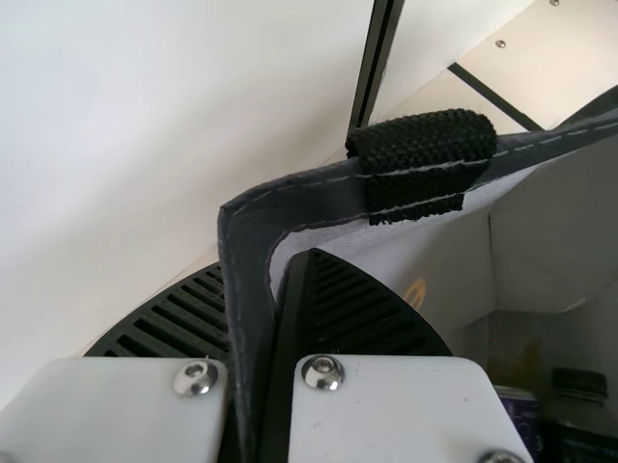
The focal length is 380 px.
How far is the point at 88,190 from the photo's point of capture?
0.228 meters

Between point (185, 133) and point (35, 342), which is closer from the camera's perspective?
point (185, 133)

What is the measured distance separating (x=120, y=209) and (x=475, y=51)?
491 mm

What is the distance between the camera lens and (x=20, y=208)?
20.4 cm

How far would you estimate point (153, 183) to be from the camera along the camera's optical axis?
0.871 feet

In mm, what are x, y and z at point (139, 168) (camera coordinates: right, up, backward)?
(-111, 37, -245)

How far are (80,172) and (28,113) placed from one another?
5.0 cm

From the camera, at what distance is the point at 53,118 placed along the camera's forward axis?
0.587 ft

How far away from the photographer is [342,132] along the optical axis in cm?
41.9

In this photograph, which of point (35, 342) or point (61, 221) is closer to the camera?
point (61, 221)

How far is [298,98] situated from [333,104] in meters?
0.060

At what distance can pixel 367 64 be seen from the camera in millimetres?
341

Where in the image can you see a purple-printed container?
(520, 416)

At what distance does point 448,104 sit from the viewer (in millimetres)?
479

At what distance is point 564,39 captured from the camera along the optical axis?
52.1 cm

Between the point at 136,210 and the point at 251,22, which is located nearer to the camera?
the point at 251,22

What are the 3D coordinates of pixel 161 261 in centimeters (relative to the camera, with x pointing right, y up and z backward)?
(-14.0, -3.4, -35.6)

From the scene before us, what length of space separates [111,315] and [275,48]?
11.46 inches
